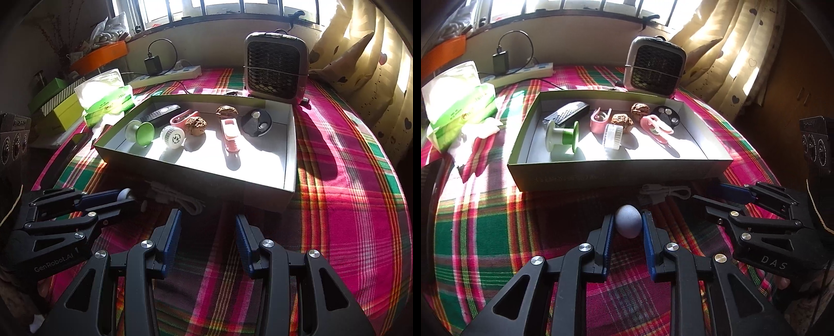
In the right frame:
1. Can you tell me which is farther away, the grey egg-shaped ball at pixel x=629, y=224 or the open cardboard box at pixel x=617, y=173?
The open cardboard box is further away.
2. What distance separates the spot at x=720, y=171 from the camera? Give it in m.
Approximately 0.181 meters.
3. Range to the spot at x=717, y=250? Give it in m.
It's about 0.127 meters away.
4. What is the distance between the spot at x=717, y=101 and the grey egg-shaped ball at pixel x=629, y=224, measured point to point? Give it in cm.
The distance is about 91.1 centimeters.
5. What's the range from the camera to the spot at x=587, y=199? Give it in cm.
Estimated at 13.5 centimeters.
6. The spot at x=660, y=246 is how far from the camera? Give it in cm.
Around 7.8 centimeters.
